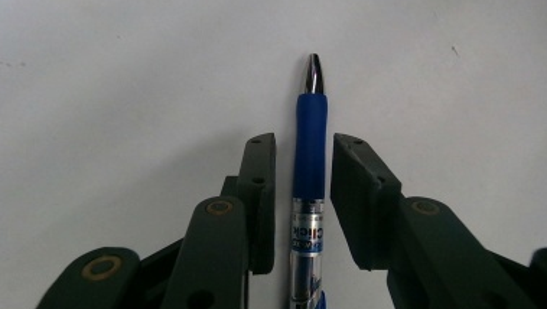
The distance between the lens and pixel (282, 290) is 0.122 metres.
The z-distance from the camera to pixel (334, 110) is 0.128 metres.
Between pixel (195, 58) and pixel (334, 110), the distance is 0.057 metres.
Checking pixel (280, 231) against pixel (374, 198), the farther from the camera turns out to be pixel (280, 231).
